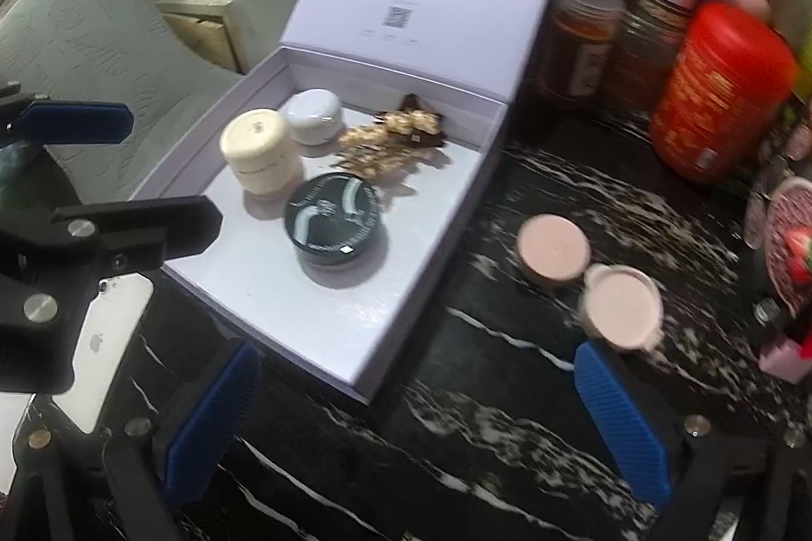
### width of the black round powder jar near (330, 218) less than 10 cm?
Yep

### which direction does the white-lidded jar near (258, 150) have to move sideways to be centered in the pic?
Right

